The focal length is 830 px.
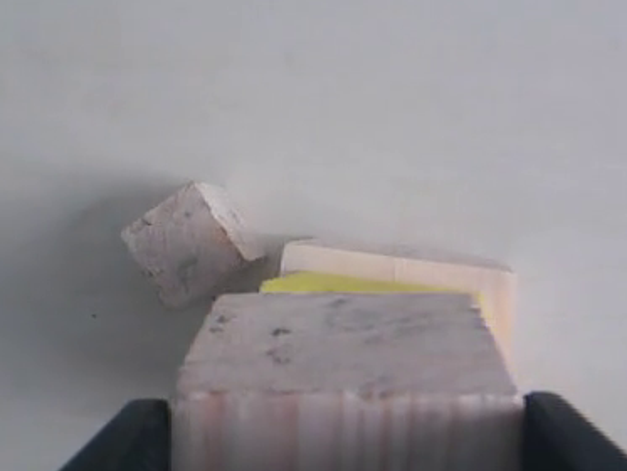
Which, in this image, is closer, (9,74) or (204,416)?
(204,416)

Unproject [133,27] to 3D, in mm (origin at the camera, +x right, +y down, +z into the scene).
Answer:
(-82, -95, 383)

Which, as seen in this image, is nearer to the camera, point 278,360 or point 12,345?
point 278,360

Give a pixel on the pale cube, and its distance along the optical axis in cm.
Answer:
(437, 273), 27.4 cm

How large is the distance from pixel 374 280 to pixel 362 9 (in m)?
0.140

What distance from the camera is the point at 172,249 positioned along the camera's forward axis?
0.337 metres

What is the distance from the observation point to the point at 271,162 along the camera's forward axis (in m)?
0.369

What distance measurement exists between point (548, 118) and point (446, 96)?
44 mm

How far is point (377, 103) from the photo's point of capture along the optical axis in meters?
0.359

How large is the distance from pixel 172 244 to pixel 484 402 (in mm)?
247

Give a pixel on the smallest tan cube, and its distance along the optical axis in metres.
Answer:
[187,241], 0.335 metres

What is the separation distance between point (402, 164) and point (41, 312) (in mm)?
184

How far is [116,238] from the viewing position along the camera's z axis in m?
0.386

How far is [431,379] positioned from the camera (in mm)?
108

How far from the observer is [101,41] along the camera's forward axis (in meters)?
0.387

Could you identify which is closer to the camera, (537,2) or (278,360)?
(278,360)

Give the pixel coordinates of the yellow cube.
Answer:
(337, 286)

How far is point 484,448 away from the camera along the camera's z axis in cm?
10.4

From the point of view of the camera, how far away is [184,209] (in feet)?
1.101

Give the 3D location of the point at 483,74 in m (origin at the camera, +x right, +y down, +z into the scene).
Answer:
(0.072, -0.068, 0.349)
